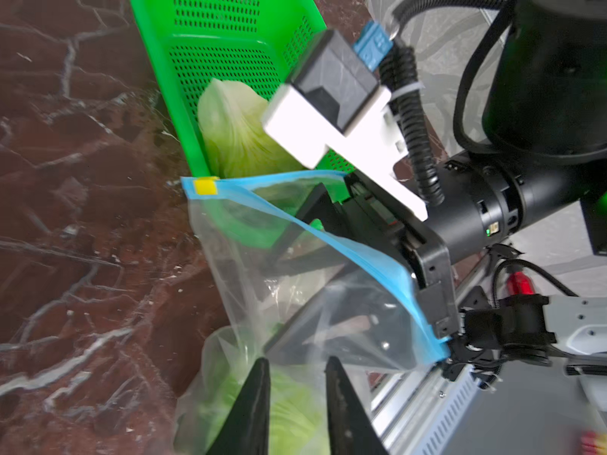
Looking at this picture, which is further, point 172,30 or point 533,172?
point 172,30

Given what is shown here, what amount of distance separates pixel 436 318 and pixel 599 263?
0.700m

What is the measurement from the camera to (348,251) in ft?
0.374

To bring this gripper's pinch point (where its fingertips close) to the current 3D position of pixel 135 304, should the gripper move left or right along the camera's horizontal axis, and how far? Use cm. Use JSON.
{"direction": "left", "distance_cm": 18.0}

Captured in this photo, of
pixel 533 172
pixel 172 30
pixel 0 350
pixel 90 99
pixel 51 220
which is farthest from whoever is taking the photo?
pixel 172 30

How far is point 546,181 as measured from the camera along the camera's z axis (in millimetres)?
139

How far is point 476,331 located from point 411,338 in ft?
1.366

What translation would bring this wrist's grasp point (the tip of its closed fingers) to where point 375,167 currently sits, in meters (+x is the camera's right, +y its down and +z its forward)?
(0.034, -0.076, 0.023)

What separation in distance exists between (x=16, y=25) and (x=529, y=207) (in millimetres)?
530

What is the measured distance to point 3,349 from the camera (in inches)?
8.67

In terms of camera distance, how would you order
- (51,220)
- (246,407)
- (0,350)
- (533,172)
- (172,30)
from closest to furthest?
(246,407)
(533,172)
(0,350)
(51,220)
(172,30)

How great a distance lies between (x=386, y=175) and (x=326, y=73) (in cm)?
5.2

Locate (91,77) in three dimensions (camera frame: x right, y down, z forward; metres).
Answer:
(-0.266, -0.177, 0.316)

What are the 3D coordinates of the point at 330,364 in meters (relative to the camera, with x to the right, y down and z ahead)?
(0.009, 0.044, 0.088)

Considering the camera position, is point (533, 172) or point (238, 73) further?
point (238, 73)

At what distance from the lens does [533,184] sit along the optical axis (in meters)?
0.138

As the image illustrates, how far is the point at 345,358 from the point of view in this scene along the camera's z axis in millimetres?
136

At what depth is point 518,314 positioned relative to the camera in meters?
0.381

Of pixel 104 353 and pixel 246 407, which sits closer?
pixel 246 407

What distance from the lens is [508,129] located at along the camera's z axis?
0.119m

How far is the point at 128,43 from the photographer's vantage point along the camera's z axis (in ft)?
1.148

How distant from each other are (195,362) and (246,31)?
1.563 feet

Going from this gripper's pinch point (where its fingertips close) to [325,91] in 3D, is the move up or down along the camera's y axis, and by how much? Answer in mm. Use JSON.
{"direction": "up", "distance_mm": 100}

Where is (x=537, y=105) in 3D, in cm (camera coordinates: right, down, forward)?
(9.4, -4.6, 10.3)

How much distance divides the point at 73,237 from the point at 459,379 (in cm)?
59.1

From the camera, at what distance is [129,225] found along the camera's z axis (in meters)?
0.290

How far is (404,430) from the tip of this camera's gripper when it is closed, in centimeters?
38.5
